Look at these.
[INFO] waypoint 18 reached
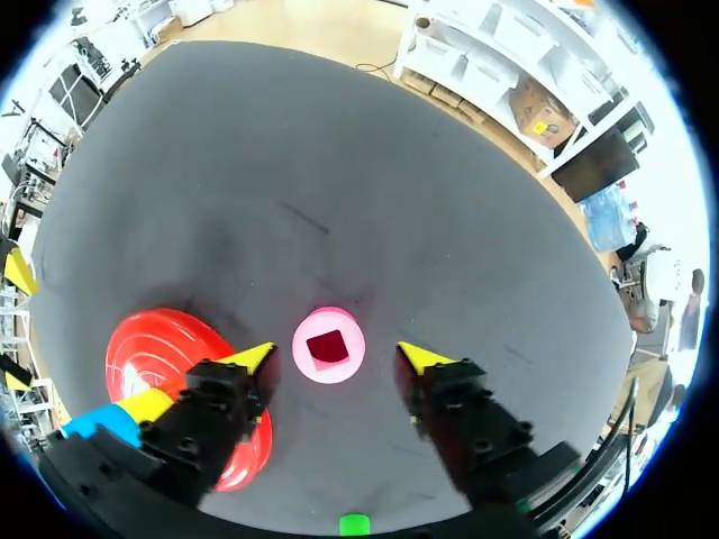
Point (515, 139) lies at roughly 1.022 meters from the camera.
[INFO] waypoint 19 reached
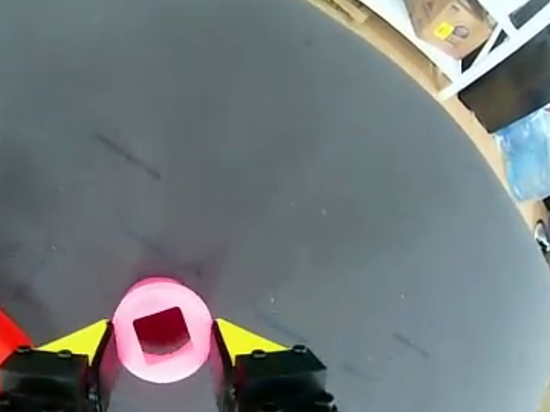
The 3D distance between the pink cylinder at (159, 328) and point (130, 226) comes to 0.071 meters.
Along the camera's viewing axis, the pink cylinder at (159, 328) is 0.092 meters out.
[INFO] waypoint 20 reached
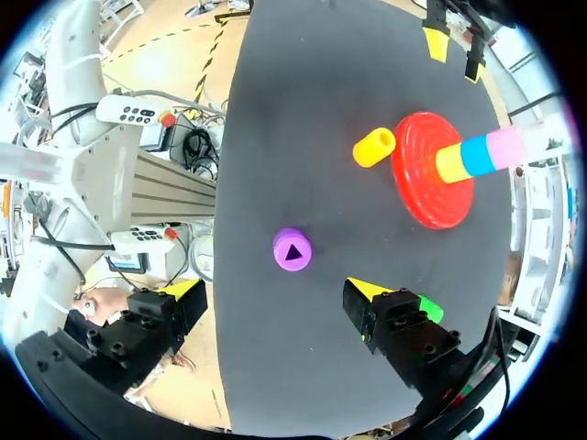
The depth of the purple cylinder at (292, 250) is 0.159 meters.
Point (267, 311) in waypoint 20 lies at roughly 0.212 meters from the camera.
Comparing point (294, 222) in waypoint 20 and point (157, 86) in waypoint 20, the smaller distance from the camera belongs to point (294, 222) in waypoint 20.
